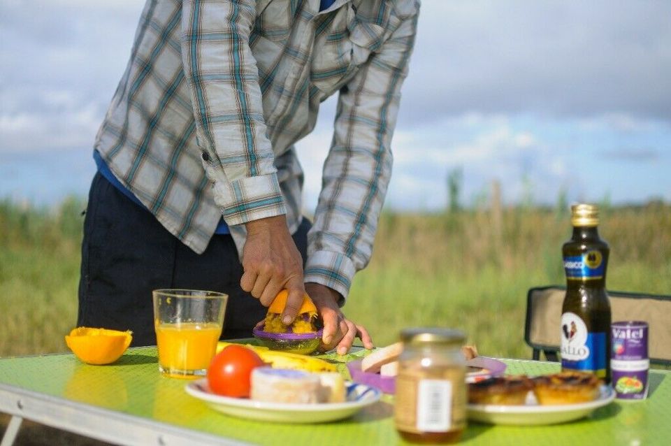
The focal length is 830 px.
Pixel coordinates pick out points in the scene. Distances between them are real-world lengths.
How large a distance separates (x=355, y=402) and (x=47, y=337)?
4.26 m

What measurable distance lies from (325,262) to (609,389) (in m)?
1.02

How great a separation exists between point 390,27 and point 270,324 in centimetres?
105

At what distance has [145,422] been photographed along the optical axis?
3.97 ft

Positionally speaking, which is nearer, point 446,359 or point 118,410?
point 446,359

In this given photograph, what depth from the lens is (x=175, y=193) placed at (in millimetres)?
2359

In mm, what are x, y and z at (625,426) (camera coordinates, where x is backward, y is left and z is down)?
(-1312, -460, 322)

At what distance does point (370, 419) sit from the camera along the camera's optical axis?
128 cm

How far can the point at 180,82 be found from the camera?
2.33 m

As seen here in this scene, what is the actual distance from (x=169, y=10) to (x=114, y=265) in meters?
0.74

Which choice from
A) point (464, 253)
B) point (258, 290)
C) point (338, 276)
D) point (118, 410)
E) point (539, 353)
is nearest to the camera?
point (118, 410)

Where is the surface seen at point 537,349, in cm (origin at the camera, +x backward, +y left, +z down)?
(-293, -72, 45)

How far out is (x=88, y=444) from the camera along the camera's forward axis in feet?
12.4

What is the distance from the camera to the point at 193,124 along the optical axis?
2.36 meters

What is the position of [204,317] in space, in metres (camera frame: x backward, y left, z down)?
(-1.64, 0.26, 0.19)

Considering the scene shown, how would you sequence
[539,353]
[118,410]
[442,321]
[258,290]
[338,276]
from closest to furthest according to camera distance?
[118,410] → [258,290] → [338,276] → [539,353] → [442,321]

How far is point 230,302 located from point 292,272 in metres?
0.63

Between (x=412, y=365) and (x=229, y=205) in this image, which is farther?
(x=229, y=205)

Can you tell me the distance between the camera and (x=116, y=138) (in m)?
2.38

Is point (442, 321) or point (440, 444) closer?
point (440, 444)

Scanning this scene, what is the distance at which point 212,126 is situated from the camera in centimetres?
198

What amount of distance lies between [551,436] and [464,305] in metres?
4.81

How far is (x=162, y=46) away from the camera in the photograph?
2.33 m
